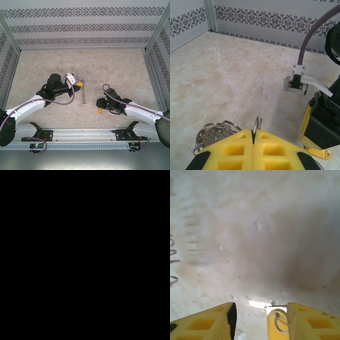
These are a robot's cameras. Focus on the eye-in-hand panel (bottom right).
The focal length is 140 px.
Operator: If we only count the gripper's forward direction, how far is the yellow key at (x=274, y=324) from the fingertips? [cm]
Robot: 1.7 centimeters.
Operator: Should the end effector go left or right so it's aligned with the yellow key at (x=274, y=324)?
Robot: Right.
